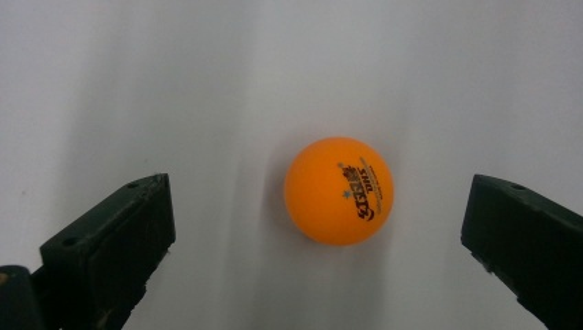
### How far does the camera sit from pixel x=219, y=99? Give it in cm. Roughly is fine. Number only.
14

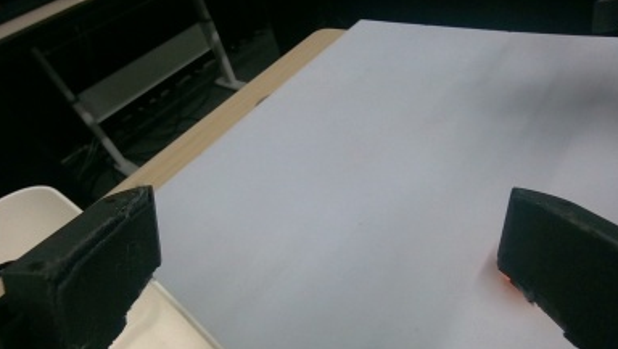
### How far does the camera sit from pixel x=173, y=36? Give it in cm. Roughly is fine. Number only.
193

